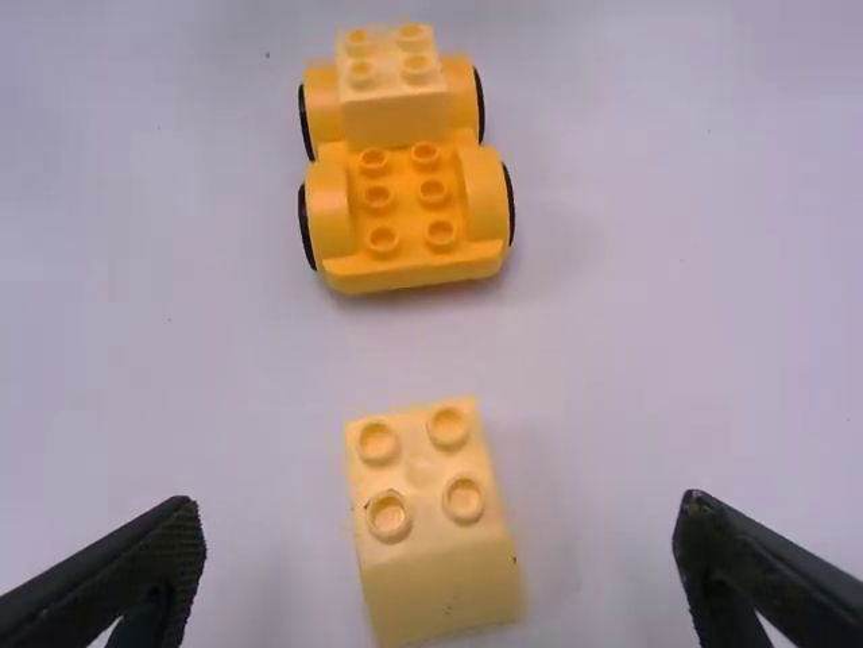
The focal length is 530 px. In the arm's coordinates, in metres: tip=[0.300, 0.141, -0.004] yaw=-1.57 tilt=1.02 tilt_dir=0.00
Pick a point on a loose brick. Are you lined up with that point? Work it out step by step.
Loose brick: at (428, 520)
Going straight down, the gripper lands at: (437, 542)
Gap right in the picture ≈ -0.002 m
Gap up in the picture ≈ 0.004 m
Picture right, in the arm's axes = (cos(yaw), sin(yaw)) = (cos(-1.57), sin(-1.57)) = (0.001, -1.000)
Picture up, in the arm's axes = (-sin(yaw), cos(yaw)) = (1.000, 0.001)
Move = gap right × picture right + gap up × picture up = -0.002 × (0.001, -1.000) + 0.004 × (1.000, 0.001) = (0.004, 0.002) m
New position = tip + move = (0.300, 0.141) + (0.004, 0.002) = (0.304, 0.143) m
Length of the move = √(0.004² + 0.002²) = 0.004 m
Lined up (within 0.02 m)? 0.004 < 0.02, so yes
